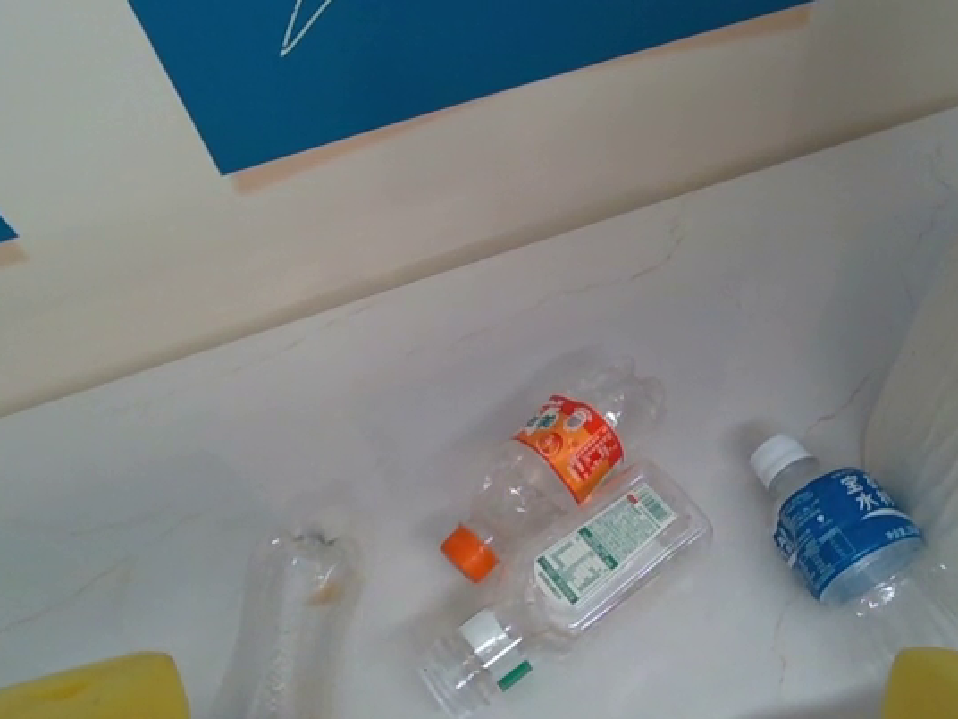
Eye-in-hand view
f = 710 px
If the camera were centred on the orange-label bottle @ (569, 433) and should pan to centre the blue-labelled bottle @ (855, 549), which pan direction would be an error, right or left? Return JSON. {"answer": "left"}
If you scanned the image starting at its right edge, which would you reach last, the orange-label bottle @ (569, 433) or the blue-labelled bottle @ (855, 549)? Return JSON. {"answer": "the orange-label bottle"}
